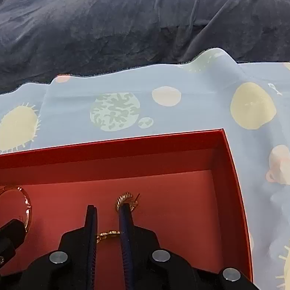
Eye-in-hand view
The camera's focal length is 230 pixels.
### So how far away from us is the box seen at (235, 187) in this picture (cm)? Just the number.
11.8

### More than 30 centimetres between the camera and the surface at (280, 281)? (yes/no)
No.

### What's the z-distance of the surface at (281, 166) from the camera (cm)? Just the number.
15.4

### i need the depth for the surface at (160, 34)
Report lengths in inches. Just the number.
23.6

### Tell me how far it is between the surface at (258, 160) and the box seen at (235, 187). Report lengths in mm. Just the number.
67

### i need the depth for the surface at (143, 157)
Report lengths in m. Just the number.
0.158

